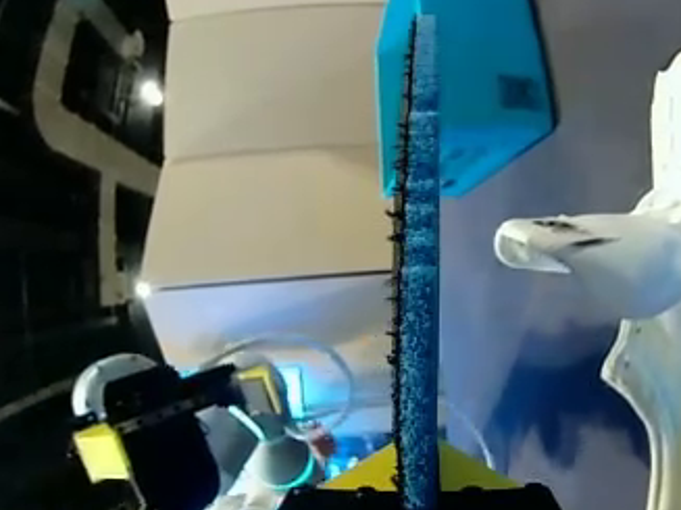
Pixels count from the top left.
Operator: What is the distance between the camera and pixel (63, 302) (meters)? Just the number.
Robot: 4.23
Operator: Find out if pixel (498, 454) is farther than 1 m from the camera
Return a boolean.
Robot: False
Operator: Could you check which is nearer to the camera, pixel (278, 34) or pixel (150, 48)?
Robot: pixel (278, 34)
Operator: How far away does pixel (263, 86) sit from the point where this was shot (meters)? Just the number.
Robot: 2.17
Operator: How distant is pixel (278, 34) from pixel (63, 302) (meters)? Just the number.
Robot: 3.86
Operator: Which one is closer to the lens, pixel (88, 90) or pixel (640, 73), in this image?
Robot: pixel (640, 73)
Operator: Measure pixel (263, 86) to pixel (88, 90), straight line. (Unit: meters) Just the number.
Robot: 3.43
